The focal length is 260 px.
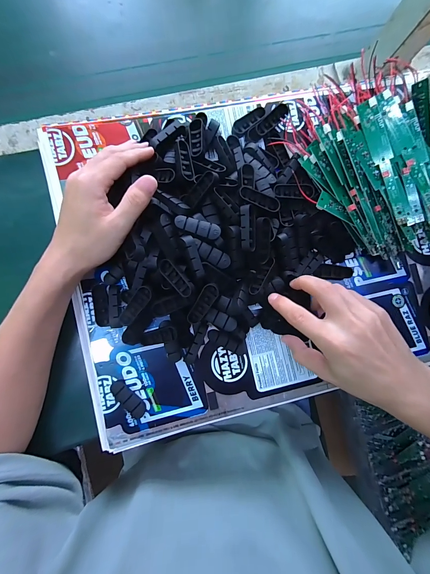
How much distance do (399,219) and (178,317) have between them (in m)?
0.278

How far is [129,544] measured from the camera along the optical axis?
9.86 inches

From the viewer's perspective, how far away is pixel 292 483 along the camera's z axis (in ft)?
1.128

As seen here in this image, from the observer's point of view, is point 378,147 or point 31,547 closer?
point 31,547

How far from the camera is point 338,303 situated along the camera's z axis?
248mm

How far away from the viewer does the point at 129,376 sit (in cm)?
29.9

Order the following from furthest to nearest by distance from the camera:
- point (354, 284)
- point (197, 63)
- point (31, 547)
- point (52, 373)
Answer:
point (197, 63)
point (354, 284)
point (52, 373)
point (31, 547)

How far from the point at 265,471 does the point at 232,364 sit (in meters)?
0.182

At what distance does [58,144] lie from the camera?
30.1 cm

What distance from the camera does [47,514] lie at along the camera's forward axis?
0.255 metres

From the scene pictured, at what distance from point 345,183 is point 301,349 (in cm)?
19.6

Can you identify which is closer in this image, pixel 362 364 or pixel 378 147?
pixel 362 364

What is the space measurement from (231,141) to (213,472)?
0.435 meters

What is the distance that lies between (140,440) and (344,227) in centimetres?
34.4

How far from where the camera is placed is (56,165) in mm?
302

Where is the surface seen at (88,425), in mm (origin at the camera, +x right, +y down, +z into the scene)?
(-146, 161, 301)

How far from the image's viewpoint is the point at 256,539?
277 mm

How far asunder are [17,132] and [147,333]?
0.291m

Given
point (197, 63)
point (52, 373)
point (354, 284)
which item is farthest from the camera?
point (197, 63)

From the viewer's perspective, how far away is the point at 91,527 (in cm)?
27.2

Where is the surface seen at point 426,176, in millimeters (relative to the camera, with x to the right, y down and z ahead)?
(242, -126, 297)

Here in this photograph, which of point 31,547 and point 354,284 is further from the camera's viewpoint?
point 354,284

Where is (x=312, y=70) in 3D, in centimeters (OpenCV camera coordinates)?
(13.6, -30.0, 36.0)
